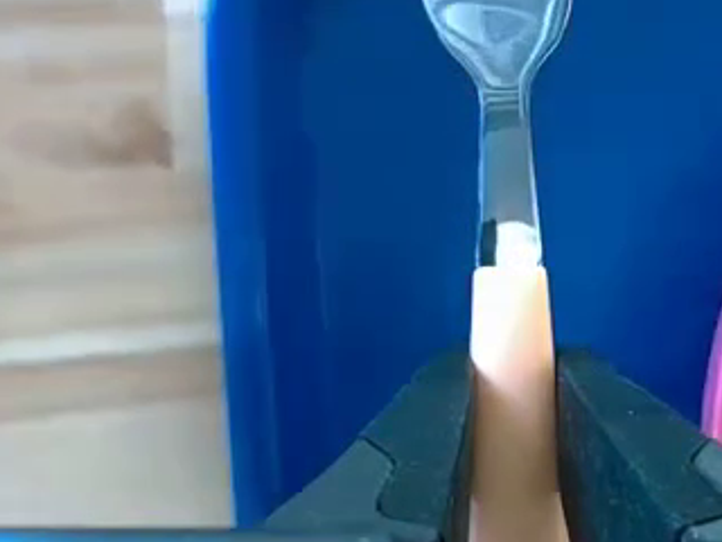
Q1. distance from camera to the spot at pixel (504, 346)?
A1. Along the camera's viewing axis, the spot at pixel (504, 346) is 95 mm out.

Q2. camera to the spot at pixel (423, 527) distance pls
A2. Measured from the camera, the spot at pixel (423, 527) is 58 mm away.

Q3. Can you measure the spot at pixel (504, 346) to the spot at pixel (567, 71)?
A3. As the crow flies, the spot at pixel (504, 346) to the spot at pixel (567, 71) is 123 mm.

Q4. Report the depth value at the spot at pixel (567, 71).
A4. In this image, the depth of the spot at pixel (567, 71) is roughly 193 mm.

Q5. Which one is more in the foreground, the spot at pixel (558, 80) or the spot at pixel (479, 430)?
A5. Comparing the spot at pixel (558, 80) with the spot at pixel (479, 430), the nearer to the camera is the spot at pixel (479, 430).

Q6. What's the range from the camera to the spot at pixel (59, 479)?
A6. The distance from the camera to the spot at pixel (59, 479) is 183 mm.

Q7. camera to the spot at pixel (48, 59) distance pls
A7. The depth of the spot at pixel (48, 59) is 185 mm.

